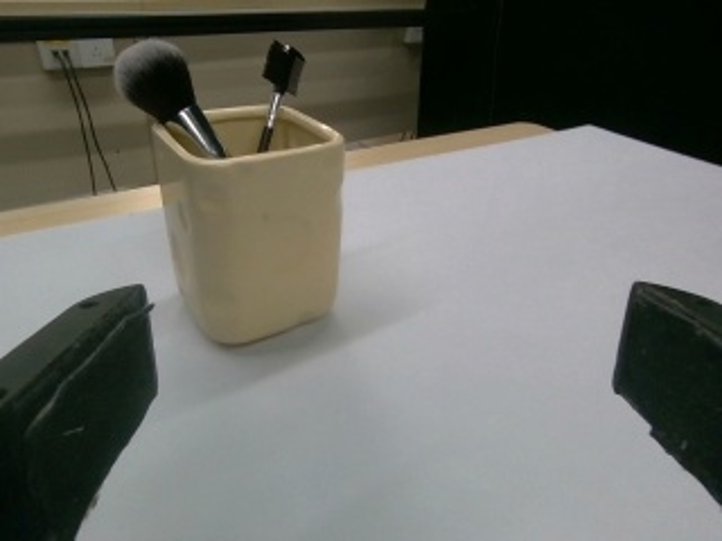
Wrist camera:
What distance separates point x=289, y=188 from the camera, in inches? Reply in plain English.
Relative to the camera, point x=289, y=188 sits at a depth of 9.0 inches.
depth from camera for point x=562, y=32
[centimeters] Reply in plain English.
The depth of point x=562, y=32 is 124.2 centimeters.
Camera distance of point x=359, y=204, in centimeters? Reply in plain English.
The estimated depth of point x=359, y=204 from the camera is 42.9 centimeters.
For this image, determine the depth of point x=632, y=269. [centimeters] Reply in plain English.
Point x=632, y=269 appears at a camera distance of 36.6 centimeters.
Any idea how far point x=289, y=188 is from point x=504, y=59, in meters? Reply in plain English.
The Euclidean distance from point x=289, y=188 to point x=504, y=59 measures 1.411 meters.
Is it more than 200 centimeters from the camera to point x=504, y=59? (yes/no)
No.
